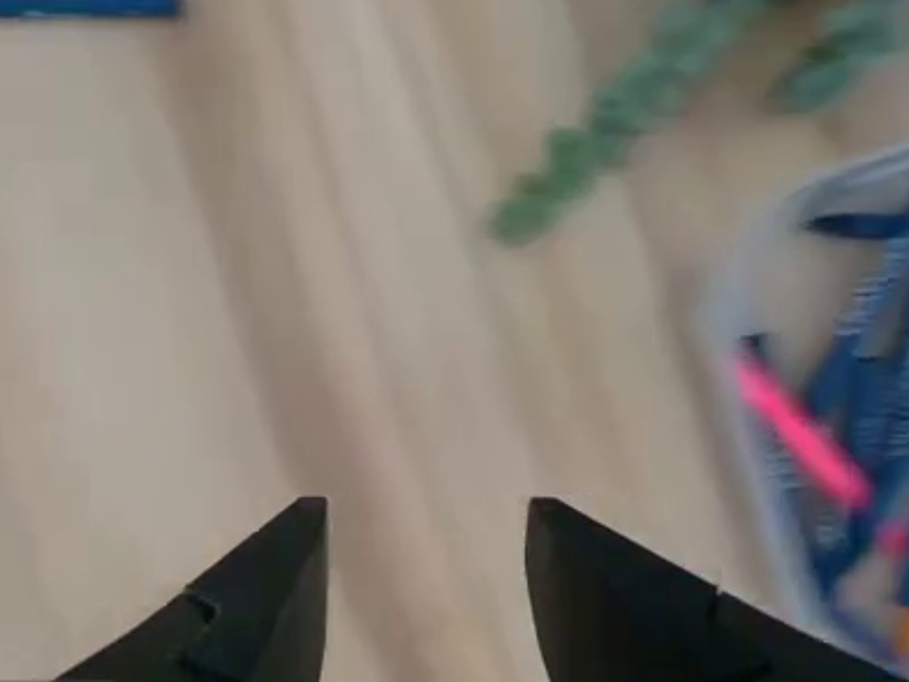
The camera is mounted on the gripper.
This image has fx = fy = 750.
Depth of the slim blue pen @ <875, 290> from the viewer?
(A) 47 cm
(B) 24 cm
B
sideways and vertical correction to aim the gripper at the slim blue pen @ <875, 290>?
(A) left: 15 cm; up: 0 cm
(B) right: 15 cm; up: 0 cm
B
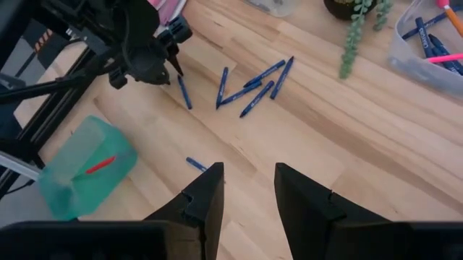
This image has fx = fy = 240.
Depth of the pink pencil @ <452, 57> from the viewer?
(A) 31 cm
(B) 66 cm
A
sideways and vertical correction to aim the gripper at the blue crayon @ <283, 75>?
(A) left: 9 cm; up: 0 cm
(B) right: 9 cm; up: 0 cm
B
